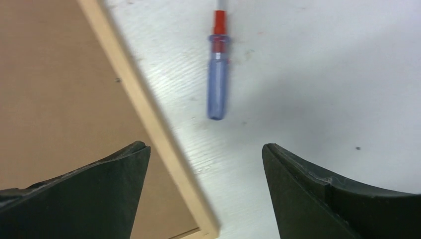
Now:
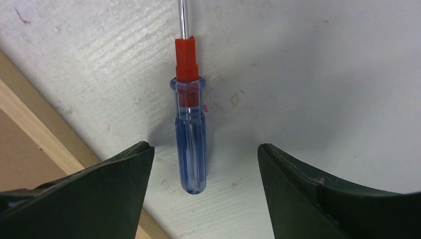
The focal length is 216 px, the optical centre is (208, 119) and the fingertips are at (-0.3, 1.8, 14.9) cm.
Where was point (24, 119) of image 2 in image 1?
[115, 57]
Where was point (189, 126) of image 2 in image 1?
[216, 65]
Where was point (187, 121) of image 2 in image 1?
[216, 62]
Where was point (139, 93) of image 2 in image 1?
[186, 48]
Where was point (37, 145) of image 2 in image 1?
[118, 75]
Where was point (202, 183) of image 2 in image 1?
[222, 112]
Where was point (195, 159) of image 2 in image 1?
[219, 91]
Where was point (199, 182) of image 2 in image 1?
[221, 109]
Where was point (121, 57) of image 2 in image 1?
[179, 25]
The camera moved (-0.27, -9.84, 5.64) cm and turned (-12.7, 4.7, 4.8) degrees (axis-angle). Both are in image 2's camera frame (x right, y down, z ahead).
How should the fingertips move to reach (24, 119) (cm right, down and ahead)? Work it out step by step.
In image 1: (115, 57)
Lens distortion: small
Corrected for the turn = (115, 57) rotated by (12.7, -4.7, -4.8) degrees = (75, 7)
Shift in y = 7 − 119 = -112 px
Pixels from centre = 7 − 119 = -112 px
Depth = (focal length × move down − pixels from centre × move ahead) ÷ shift = (216 × (-9.84) − (-112) × 5.64) ÷ (-112) = (-2125.44 − (-631.68)) ÷ (-112) = -1493.76 ÷ (-112) = 13.3 cm
Right of the camera ≈ -11.5 cm
Down from the camera ≈ 0.0 cm
From the fingertips = (right, down, depth) − fingertips = (-11.5, 0.0, 13.3) − (-0.3, 1.8, 14.9) = (-11.2, -1.8, -1.6) cm
Is that point where the fingertips would close? no
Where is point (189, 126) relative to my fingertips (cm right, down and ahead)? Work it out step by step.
In image 1: (216, 65)
Lens distortion: small
Corrected for the turn = (216, 65) rotated by (12.7, -4.7, -4.8) degrees = (191, 10)
Shift in y = 10 − 126 = -116 px
Pixels from centre = 10 − 119 = -109 px
Depth = (focal length × move down − pixels from centre × move ahead) ÷ shift = (216 × (-9.84) − (-109) × 5.64) ÷ (-116) = (-2125.44 − (-614.76)) ÷ (-116) = -1510.68 ÷ (-116) = 13.0 cm
Right of the camera = (x − centre x) × depth ÷ focal length = (189 − 208) × 13.0 ÷ 216 = -1.1 cm
Down from the camera = (y − centre y) × depth ÷ focal length = (126 − 119) × 13.0 ÷ 216 = 0.4 cm
From the fingertips = (right, down, depth) − fingertips = (-1.1, 0.4, 13.0) − (-0.3, 1.8, 14.9) = (-0.8, -1.4, -1.9) cm
Is that point where the fingertips would close? no
